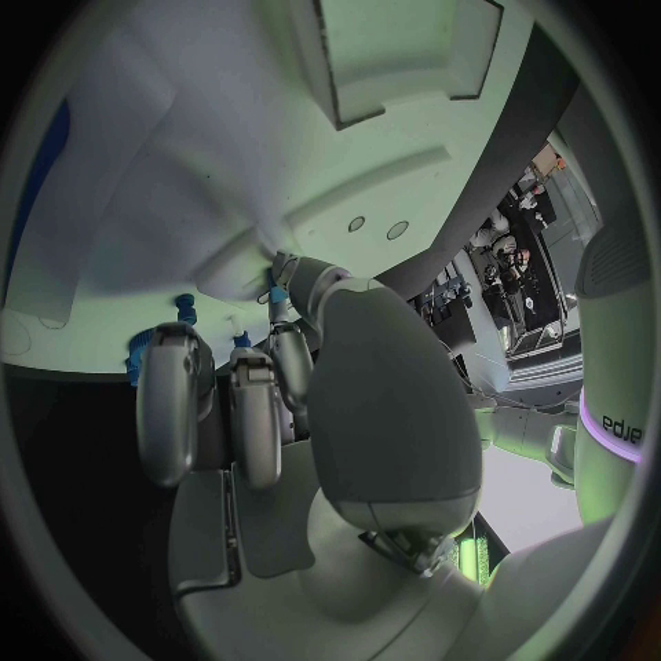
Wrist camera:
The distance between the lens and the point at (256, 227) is 9.2 centimetres.
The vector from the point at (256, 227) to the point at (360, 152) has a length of 6.4 centimetres.
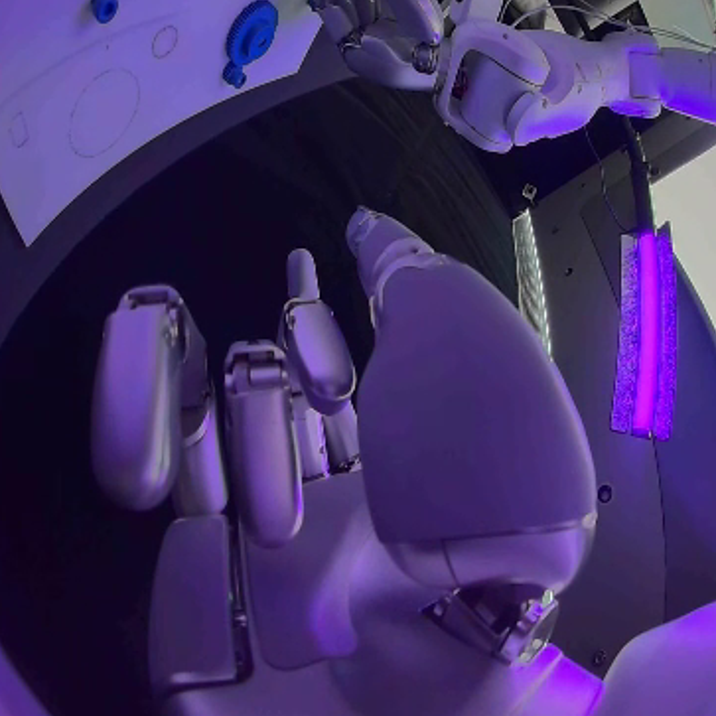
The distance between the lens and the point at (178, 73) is 14.3 centimetres.
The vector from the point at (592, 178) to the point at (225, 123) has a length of 284.1 centimetres.
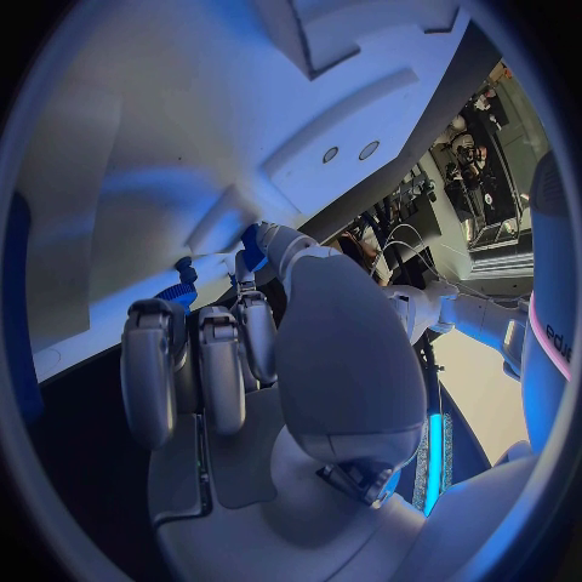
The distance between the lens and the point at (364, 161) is 12.8 centimetres.
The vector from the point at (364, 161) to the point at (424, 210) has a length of 137.4 centimetres.
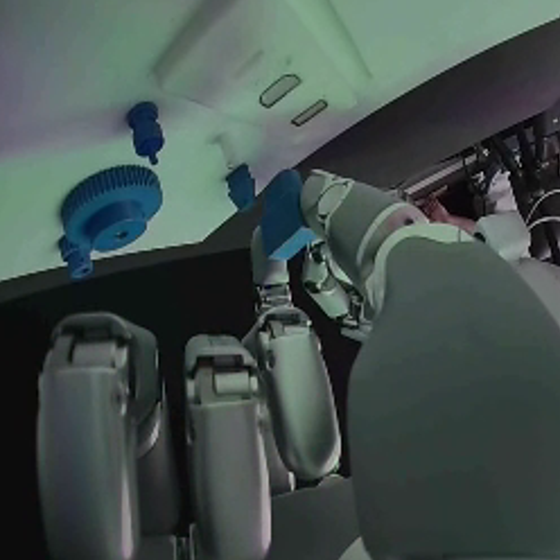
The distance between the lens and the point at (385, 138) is 30.1 centimetres.
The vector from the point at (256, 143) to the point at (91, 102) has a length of 11.5 centimetres.
